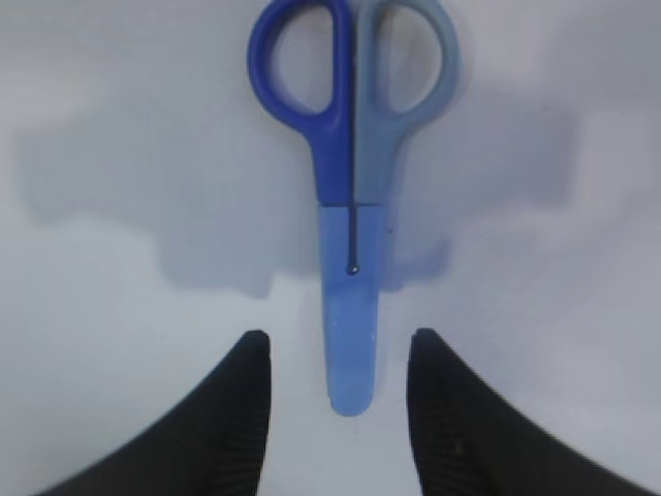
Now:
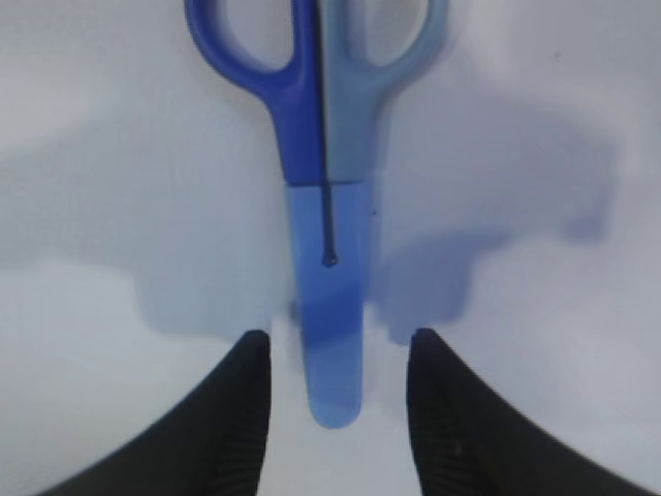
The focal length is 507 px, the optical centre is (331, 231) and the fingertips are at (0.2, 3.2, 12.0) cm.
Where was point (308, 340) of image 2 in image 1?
[329, 337]
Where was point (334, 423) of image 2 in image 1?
[348, 411]
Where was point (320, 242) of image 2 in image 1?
[345, 254]
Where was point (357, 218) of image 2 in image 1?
[377, 235]
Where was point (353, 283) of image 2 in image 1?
[370, 291]
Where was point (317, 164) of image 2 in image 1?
[346, 188]
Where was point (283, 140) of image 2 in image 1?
[319, 168]
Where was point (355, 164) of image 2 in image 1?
[378, 190]
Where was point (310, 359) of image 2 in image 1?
[330, 353]
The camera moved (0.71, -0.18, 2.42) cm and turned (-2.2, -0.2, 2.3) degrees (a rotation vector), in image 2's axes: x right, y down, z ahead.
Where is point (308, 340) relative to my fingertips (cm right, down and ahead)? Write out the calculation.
Match in image 1: (329, 337)
Lens distortion: small
Without the rotation = (329, 337) rotated by (2.2, 0.2, -2.3) degrees = (335, 317)
Disparity in x = 335 - 308 = 27 px
Pixels from centre = 335 - 331 = 4 px
Depth = (focal length · move right - pixels from centre · move ahead) / disparity = (507 · 0.71 - 4 · 2.42) / 27 = (359.97 - 9.68) / 27 = 350.29 / 27 = 13.0 cm
Right of the camera = (x - centre x) · depth / focal length = (308 - 331) · 13.0 / 507 = -0.6 cm
Down from the camera = (y - centre y) · depth / focal length = (340 - 231) · 13.0 / 507 = 2.8 cm
From the fingertips = (right, down, depth) - fingertips = (-0.6, 2.8, 13.0) - (0.2, 3.2, 12.0) = (-0.8, -0.4, 1.0) cm
Is that point where the fingertips would close? maybe
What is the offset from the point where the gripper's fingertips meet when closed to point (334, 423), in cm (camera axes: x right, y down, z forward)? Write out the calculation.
Match in image 1: (348, 411)
Lens distortion: small
Without the rotation = (348, 411) rotated by (2.2, 0.2, -2.3) degrees = (356, 389)
Disparity in y = 389 - 423 = -34 px
Pixels from centre = 389 - 231 = 158 px
Depth = (focal length · move down - pixels from centre · move ahead) / disparity = (507 · (-0.18) - 158 · 2.42) / (-34) = (-91.26 - 382.36) / (-34) = -473.62 / (-34) = 13.9 cm
Right of the camera = (x - centre x) · depth / focal length = (334 - 331) · 13.9 / 507 = 0.1 cm
Down from the camera = (y - centre y) · depth / focal length = (423 - 231) · 13.9 / 507 = 5.3 cm
From the fingertips = (right, down, depth) - fingertips = (0.1, 5.3, 13.9) - (0.2, 3.2, 12.0) = (-0.1, 2.1, 1.9) cm
Is that point where the fingertips would close? no
